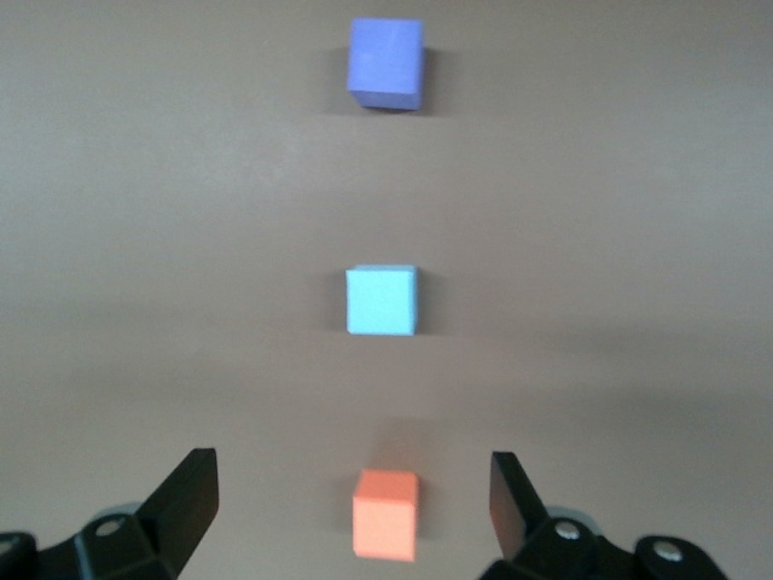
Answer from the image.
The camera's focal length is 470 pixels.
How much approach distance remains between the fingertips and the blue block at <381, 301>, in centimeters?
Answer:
Approximately 27.6 cm.
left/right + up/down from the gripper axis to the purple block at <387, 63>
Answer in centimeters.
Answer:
1.1 cm right, 22.9 cm up.
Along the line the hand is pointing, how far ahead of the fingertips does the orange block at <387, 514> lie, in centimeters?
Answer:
Approximately 28.9 cm.
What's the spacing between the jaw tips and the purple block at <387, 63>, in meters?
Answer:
Approximately 0.354 m.
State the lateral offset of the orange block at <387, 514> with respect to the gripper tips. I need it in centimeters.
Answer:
1.1 cm right.
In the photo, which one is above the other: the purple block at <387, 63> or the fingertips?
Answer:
The purple block at <387, 63>.
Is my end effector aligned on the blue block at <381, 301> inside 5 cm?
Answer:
Yes.
